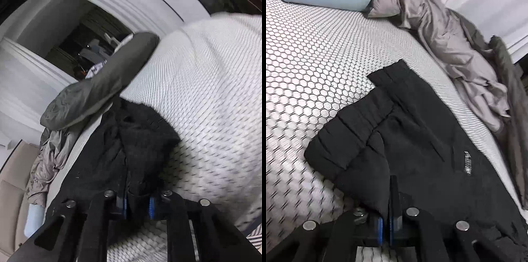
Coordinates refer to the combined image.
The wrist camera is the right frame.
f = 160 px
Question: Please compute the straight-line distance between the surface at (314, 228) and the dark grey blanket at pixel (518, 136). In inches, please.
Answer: 33.8 in.

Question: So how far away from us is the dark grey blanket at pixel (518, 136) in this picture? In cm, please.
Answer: 62.8 cm.

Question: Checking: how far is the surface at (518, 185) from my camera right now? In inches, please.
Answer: 24.7 in.

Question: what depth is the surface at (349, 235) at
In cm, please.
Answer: 5.8 cm.

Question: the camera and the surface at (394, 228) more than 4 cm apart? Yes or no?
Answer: Yes.

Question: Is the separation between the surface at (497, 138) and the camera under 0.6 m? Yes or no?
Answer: No.

